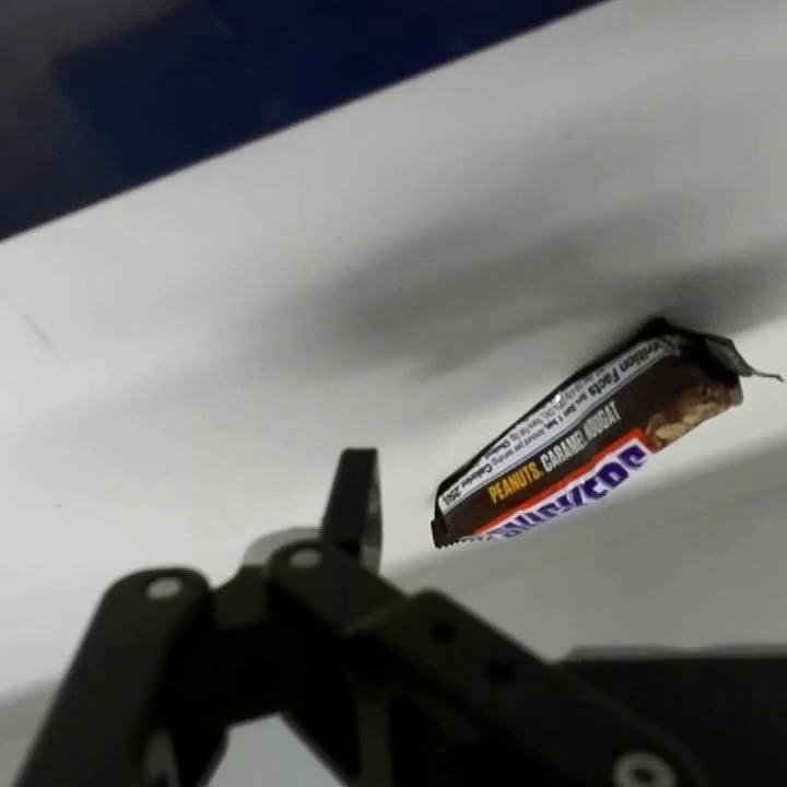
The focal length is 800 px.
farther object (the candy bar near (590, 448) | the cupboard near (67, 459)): The candy bar.
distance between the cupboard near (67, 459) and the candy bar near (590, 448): 0.139 meters.
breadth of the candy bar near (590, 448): 0.034 meters.
